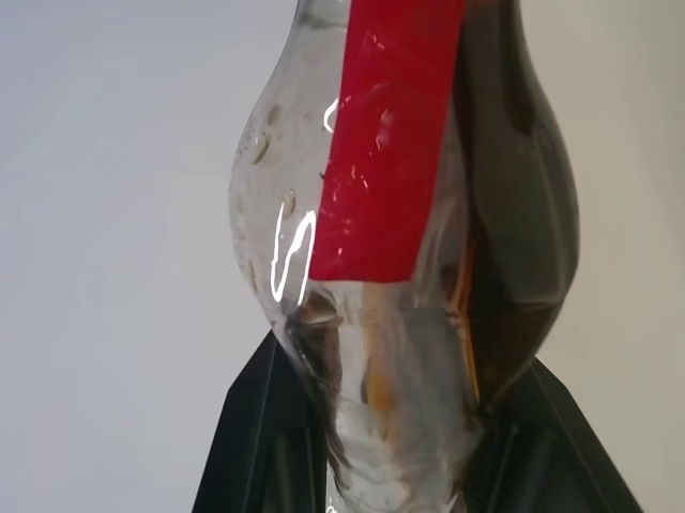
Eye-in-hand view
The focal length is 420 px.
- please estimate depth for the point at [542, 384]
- 2.8 in, roughly.
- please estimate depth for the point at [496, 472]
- 2.7 in, roughly.
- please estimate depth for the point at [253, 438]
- 2.4 in, roughly.
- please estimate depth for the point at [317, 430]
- 2.6 in, roughly.
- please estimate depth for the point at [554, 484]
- 2.5 in, roughly.
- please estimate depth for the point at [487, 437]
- 2.9 in, roughly.
